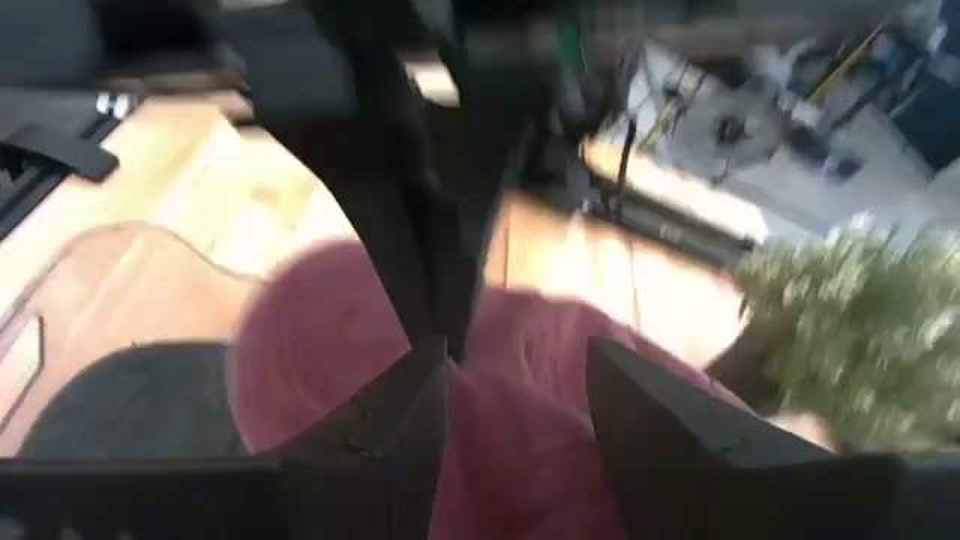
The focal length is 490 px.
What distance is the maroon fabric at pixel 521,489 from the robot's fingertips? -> 2.9 cm
